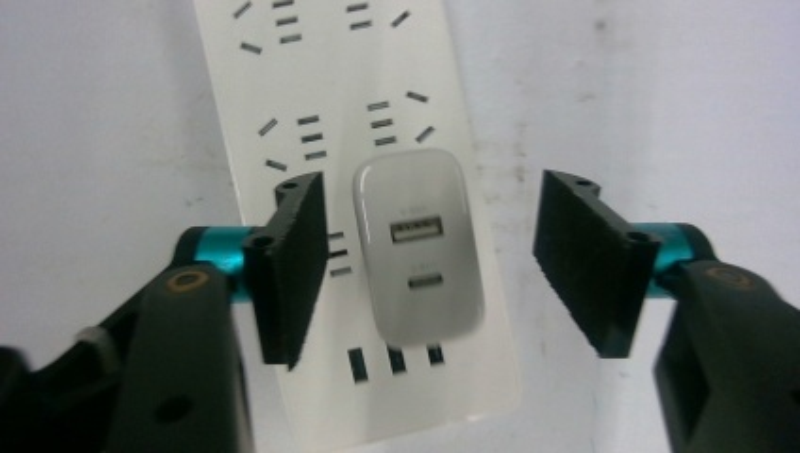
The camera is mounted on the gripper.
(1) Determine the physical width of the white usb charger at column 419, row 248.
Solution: About 3.8 cm.
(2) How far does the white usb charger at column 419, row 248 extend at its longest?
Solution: About 6.8 cm.
